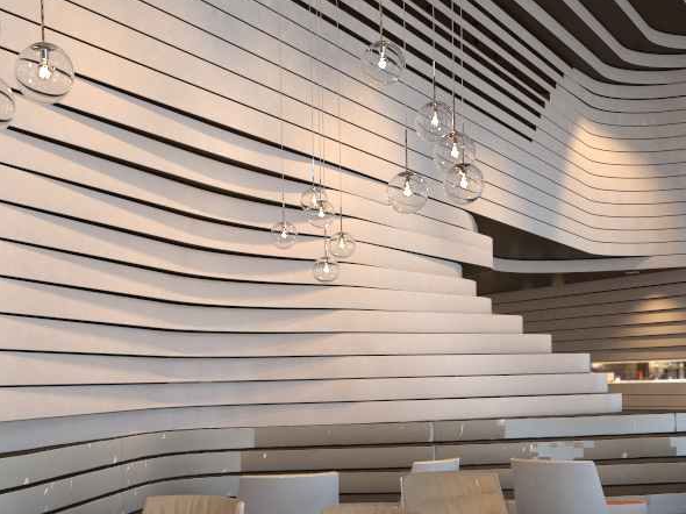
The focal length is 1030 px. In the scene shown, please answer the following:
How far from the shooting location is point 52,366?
5.46 metres

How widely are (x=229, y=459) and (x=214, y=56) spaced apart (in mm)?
2941

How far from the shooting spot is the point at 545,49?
43.0 ft

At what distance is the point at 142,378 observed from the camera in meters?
6.70

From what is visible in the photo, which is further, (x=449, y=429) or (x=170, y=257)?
(x=449, y=429)

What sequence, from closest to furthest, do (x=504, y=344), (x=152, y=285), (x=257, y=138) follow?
(x=152, y=285) → (x=257, y=138) → (x=504, y=344)

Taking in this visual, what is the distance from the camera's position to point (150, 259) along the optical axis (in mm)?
6366

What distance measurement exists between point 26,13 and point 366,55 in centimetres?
201

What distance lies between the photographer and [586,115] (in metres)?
14.6

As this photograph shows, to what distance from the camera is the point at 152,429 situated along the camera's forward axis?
7193mm

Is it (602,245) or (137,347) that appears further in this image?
(602,245)

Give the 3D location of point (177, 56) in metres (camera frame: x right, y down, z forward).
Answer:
(-0.99, -1.18, 6.28)

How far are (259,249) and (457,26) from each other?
4263 mm

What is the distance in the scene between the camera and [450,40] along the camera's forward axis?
10510 mm

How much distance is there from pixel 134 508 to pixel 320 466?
5.34 ft

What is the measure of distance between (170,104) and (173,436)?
2.50 metres

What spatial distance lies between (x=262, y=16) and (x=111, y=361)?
2.57 metres

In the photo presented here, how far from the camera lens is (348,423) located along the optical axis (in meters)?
7.97

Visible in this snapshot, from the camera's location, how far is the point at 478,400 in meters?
8.41

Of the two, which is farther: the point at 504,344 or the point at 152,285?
the point at 504,344

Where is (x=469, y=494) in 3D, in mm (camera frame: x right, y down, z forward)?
(662, 1232, 5303)

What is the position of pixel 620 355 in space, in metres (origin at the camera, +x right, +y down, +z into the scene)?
(4.33, 1.56, 16.48)

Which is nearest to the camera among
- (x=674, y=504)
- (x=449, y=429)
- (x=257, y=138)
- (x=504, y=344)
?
(x=257, y=138)
